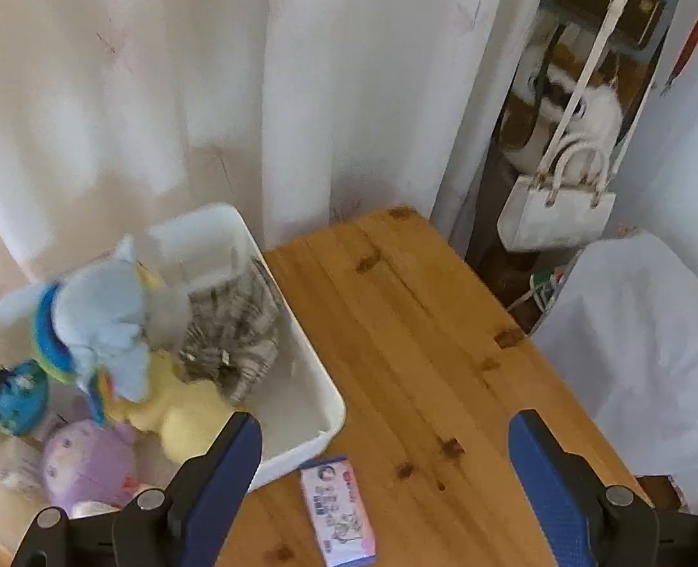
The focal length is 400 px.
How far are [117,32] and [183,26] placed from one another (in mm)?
62

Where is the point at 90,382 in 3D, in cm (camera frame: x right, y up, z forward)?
(-19.4, -7.0, 23.9)

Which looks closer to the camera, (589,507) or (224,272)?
(589,507)

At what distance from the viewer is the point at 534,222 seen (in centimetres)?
60.3

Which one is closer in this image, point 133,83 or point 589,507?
point 589,507

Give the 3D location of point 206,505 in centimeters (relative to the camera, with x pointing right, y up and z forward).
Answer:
(-3.1, -4.7, 7.0)

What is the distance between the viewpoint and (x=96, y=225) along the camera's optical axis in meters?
0.39

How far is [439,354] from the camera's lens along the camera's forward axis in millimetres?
392

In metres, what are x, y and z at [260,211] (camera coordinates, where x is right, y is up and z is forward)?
(-0.114, 0.091, 0.486)

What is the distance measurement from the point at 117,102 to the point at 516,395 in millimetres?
496

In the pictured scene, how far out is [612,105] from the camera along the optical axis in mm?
504

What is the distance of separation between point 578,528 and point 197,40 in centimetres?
39.5

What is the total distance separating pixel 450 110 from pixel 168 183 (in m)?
0.33

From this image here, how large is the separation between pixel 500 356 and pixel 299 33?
38.4 centimetres

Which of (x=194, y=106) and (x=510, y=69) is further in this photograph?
(x=510, y=69)

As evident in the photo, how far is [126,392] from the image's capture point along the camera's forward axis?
0.829 feet

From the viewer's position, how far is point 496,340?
40.9 centimetres

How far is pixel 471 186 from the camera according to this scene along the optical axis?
2.510ft

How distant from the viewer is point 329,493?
0.907 ft

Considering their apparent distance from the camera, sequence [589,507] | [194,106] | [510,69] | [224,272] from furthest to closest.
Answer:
[510,69] → [224,272] → [194,106] → [589,507]

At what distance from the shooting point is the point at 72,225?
1.200ft

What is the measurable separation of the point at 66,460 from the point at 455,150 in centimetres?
65.6

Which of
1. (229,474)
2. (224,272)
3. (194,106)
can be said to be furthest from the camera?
(224,272)
